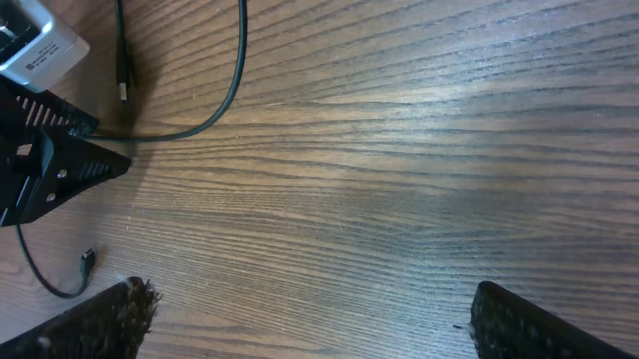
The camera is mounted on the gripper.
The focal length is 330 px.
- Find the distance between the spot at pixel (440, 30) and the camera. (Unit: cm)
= 15.4
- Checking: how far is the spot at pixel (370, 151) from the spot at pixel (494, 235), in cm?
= 7.5
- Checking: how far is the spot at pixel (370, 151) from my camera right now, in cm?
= 18.0
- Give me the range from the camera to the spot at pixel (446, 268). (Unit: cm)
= 17.2
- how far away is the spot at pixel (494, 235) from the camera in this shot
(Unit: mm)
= 159
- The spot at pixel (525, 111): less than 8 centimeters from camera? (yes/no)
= no
